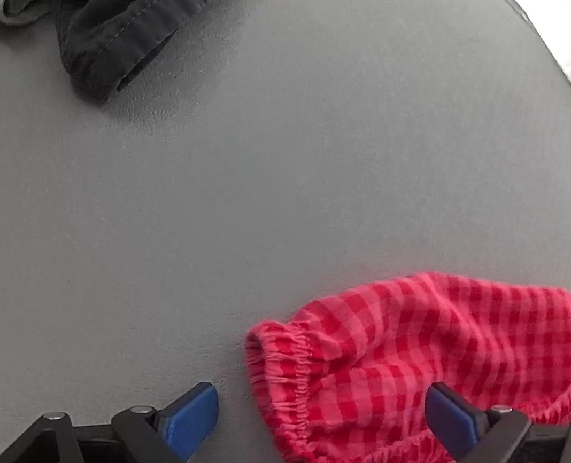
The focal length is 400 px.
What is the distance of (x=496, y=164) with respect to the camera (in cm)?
27.5

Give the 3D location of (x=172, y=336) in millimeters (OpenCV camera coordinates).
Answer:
(-48, 43, 160)

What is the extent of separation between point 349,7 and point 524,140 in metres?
0.190

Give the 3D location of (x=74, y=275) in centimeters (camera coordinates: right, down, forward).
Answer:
(-8.8, 1.5, 14.9)

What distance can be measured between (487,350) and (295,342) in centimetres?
8.8

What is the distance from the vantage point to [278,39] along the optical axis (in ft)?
0.720

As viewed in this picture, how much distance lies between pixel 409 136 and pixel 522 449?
204 millimetres

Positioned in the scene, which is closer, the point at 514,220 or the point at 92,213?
the point at 92,213

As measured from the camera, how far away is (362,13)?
25.7 cm

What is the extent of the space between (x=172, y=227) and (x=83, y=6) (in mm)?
120

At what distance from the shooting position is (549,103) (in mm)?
351

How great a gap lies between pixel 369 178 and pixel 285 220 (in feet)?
0.195

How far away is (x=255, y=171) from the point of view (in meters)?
0.193

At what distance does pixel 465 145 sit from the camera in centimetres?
26.4

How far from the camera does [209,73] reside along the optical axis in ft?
0.642

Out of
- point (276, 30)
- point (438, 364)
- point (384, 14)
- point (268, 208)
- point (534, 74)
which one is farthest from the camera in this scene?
point (534, 74)

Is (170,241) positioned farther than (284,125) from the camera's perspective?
No

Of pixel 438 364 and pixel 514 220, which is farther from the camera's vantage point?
pixel 514 220

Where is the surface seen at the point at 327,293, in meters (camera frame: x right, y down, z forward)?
(0.020, 0.030, 0.192)

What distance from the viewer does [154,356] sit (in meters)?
0.155

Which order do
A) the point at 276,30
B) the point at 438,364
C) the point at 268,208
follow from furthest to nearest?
the point at 276,30, the point at 268,208, the point at 438,364

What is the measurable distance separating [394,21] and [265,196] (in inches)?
7.43

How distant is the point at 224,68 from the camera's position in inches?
7.87
